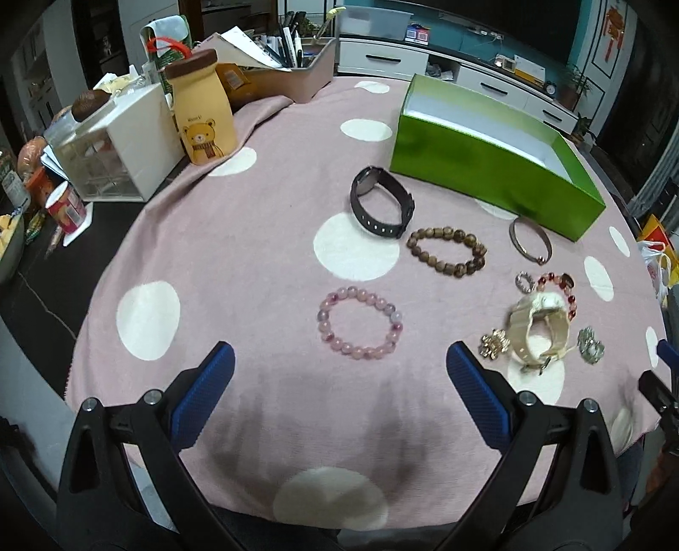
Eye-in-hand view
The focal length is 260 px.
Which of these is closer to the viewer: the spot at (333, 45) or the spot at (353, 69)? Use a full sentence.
Of the spot at (333, 45) and the spot at (353, 69), the shallower in depth is the spot at (333, 45).
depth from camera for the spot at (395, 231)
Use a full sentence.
Seen from the camera, the spot at (395, 231) lies at a depth of 8.5in.
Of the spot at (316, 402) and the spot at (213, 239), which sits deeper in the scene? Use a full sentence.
Between the spot at (316, 402) and the spot at (213, 239), the object deeper in the scene is the spot at (213, 239).
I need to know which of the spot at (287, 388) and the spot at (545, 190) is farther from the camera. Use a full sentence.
When the spot at (287, 388) and the spot at (545, 190) are compared by camera distance, the farther is the spot at (545, 190).
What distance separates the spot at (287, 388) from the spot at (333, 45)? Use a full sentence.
The Euclidean distance from the spot at (287, 388) to the spot at (333, 45) measures 22.4in.
